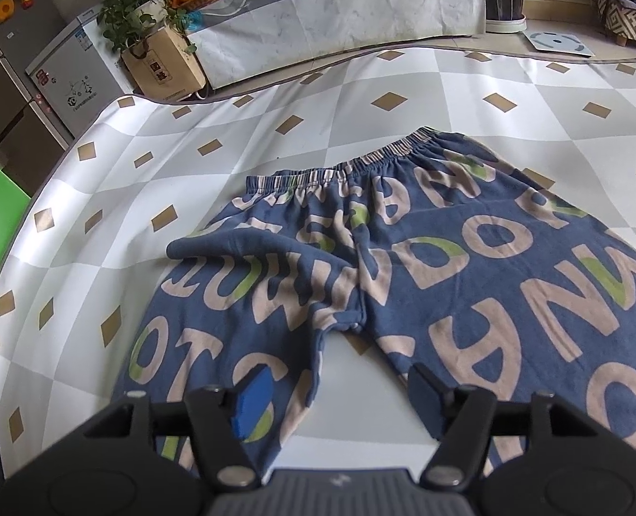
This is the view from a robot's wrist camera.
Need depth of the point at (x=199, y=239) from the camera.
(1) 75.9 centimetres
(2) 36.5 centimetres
(2) 36.5 centimetres
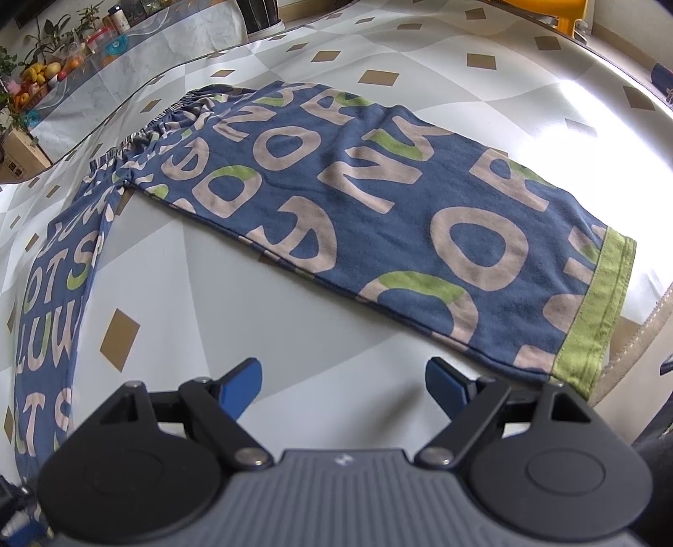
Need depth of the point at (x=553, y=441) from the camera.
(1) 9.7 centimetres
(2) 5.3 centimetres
(2) 5.3 centimetres
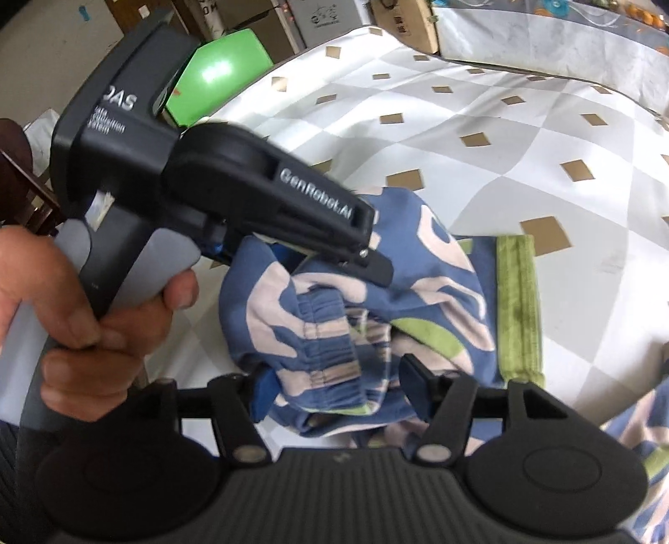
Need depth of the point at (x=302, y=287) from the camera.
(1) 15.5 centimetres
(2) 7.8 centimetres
(1) 15.5 centimetres
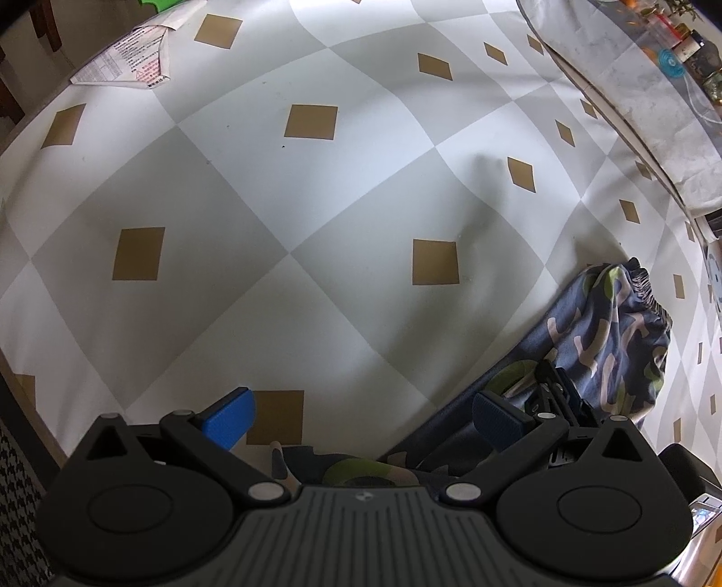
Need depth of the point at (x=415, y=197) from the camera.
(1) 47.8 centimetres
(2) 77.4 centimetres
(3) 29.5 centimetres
(3) 29.5 centimetres
